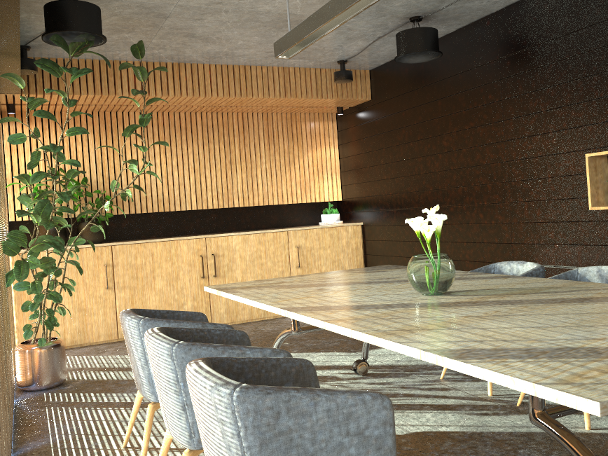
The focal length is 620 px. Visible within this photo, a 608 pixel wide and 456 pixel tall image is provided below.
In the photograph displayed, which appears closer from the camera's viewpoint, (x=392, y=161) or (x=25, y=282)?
(x=25, y=282)

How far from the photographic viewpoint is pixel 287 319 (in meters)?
8.83

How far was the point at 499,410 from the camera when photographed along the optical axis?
438 centimetres

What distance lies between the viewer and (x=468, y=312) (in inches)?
122

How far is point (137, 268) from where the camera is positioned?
8.15 meters

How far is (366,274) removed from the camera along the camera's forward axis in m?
5.18

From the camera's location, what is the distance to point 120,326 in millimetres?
8065

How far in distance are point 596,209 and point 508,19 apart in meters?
2.32

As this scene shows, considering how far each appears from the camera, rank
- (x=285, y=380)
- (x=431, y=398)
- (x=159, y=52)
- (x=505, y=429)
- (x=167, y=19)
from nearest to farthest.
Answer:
(x=285, y=380) < (x=505, y=429) < (x=431, y=398) < (x=167, y=19) < (x=159, y=52)

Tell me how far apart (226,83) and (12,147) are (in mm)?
2893

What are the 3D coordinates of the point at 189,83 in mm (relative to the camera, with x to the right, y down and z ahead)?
(-1461, -1842, 7908)

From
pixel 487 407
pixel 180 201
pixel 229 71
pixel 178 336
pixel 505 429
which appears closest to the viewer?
pixel 178 336

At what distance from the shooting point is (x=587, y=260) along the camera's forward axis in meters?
5.75

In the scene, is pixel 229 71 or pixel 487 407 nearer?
pixel 487 407

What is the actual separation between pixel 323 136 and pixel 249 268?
258 centimetres

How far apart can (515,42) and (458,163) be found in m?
1.56

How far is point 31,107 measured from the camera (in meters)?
5.76

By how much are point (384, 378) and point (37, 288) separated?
10.4 feet

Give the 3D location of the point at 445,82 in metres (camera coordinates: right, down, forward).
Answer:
(1.71, -1.76, 7.43)

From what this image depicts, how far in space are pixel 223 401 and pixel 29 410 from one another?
3.90 meters

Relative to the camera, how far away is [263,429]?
6.75 feet

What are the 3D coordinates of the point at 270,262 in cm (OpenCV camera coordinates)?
(-49, 49, 891)

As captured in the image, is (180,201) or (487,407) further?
(180,201)
